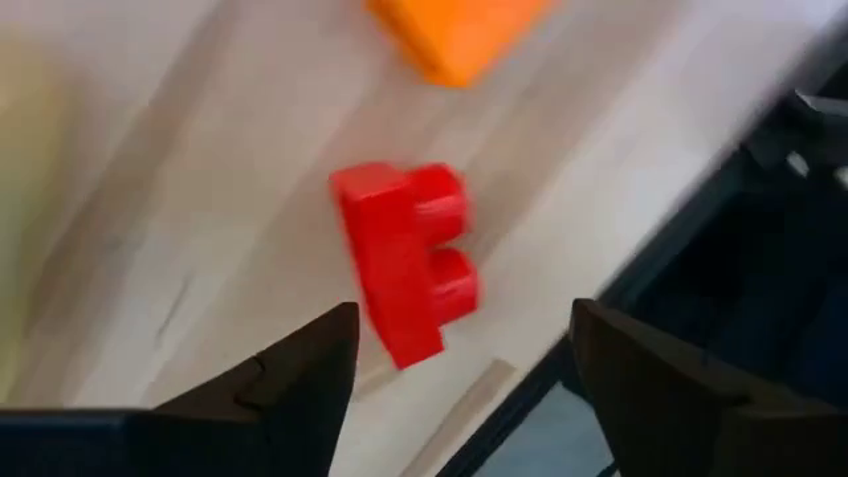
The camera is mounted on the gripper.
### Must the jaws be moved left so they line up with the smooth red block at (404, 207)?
yes

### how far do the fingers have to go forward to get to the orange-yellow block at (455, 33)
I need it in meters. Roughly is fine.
0.02

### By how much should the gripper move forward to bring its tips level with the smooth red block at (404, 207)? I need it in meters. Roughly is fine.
0.02

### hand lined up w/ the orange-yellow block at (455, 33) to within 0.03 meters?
no

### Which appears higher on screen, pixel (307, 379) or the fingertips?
the fingertips

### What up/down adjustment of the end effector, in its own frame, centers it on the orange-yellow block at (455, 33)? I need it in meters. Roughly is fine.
up by 0.07

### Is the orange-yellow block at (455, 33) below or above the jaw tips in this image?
above

